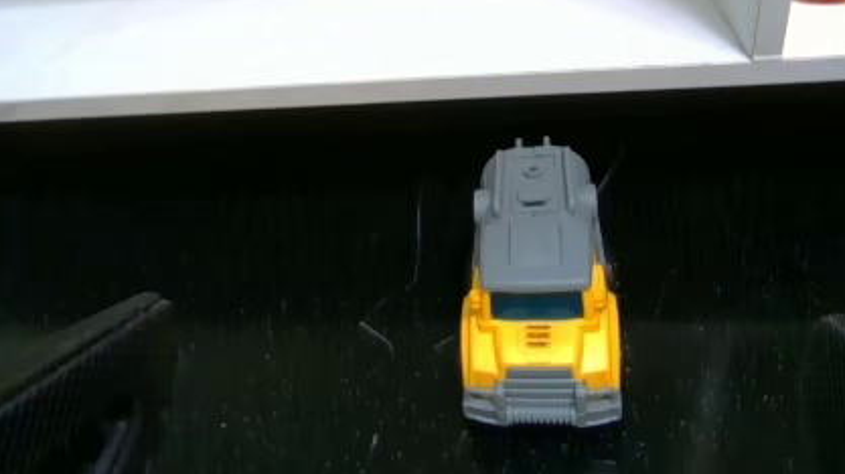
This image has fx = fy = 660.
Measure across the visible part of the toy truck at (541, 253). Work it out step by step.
True span ≈ 10.8 cm
Edge pixels: (541, 146), (541, 424)
Span in the image = 424 − 146 = 278 px
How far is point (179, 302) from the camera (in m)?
0.325
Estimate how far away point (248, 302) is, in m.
0.320
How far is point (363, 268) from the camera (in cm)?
33.2
